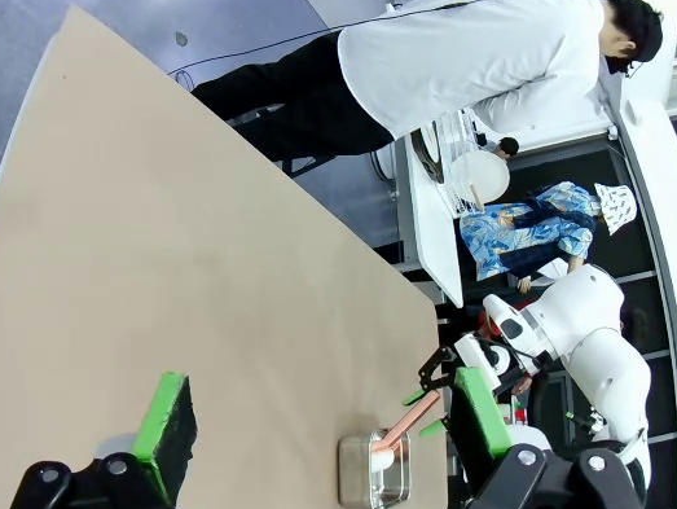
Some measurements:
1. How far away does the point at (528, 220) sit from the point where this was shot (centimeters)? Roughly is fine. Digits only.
206
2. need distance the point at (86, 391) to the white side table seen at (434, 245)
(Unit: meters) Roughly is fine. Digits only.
1.31
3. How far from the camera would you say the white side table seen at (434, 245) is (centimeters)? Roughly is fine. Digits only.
151
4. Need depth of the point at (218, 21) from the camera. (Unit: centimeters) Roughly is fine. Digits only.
204
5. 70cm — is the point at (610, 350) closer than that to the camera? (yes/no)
yes
